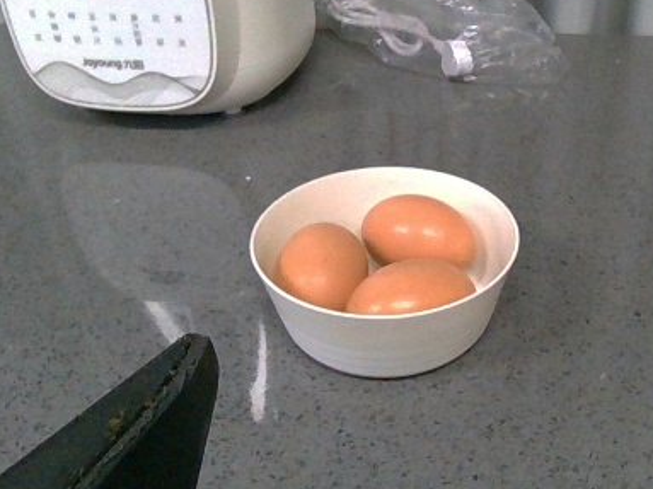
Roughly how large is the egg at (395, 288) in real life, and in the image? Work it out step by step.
Real size ≈ 5.0 cm
Edges: (349, 296), (467, 276)
Apparent size = √((467 - 349)² + (296 - 276)²) = 120 px
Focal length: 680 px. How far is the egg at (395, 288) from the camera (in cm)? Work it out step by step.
Depth = focal length × real size / apparent size = 680 × 5.0 / 120 = 28.3 cm
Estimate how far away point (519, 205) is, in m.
0.42
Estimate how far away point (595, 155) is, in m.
0.47
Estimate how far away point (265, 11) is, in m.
0.49
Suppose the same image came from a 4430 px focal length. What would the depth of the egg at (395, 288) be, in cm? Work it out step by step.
Depth = focal length × real size / apparent size = 4430 × 5.0 / 120 = 184.6 cm
